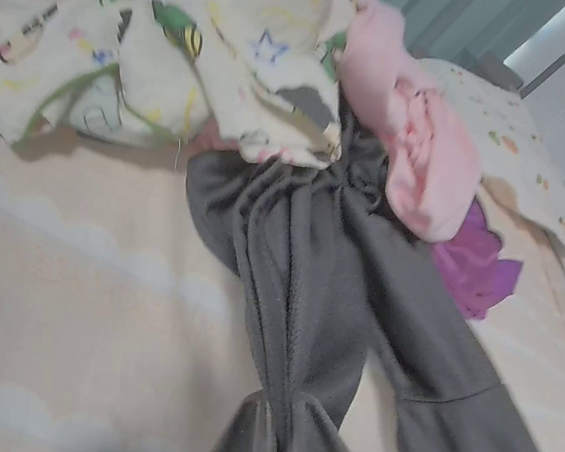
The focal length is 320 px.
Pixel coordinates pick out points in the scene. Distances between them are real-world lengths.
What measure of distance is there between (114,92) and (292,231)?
0.368ft

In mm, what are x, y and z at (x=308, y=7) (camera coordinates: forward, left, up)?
(161, -15, 125)

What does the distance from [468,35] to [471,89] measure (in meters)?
0.690

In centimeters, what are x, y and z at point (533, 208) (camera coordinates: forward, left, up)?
(57.6, -53.5, 4.0)

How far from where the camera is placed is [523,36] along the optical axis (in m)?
1.117

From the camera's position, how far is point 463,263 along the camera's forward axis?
25.7 cm

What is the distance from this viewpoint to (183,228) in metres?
0.163

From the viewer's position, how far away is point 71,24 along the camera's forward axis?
0.431 ft

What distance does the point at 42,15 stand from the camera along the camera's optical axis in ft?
0.425

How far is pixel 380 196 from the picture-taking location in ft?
0.683

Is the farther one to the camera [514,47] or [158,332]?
[514,47]

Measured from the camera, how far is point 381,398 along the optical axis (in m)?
0.170

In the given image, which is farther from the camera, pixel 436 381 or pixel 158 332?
pixel 436 381

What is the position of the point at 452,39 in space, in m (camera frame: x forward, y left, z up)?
(1.231, -0.771, 0.852)

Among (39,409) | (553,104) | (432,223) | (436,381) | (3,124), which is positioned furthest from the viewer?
(553,104)

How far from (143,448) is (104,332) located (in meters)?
0.048

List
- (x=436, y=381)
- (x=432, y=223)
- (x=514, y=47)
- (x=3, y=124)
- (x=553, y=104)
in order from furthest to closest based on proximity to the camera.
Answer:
(x=514, y=47), (x=553, y=104), (x=432, y=223), (x=436, y=381), (x=3, y=124)

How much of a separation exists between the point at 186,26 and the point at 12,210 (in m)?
0.118

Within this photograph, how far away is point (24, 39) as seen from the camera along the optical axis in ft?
0.399

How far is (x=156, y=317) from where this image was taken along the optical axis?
0.430 ft

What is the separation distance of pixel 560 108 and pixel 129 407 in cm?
127.2

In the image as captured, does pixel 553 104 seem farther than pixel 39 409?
Yes

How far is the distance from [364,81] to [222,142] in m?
0.090
